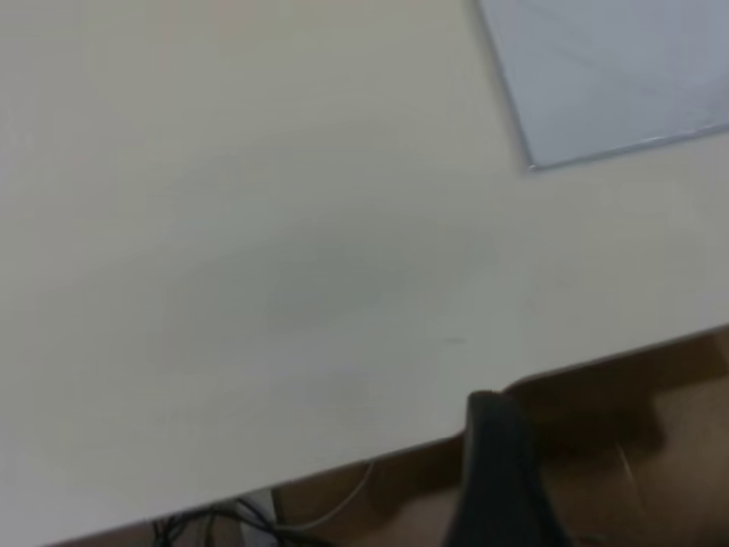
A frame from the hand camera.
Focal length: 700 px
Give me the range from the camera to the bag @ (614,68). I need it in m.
It's 0.544 m away.
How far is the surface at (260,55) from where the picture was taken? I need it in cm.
The depth is 56.2 cm.
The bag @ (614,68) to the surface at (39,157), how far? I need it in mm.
They're about 446 mm apart.
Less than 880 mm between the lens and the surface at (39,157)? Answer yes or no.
yes
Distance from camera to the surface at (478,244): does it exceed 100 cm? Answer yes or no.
no
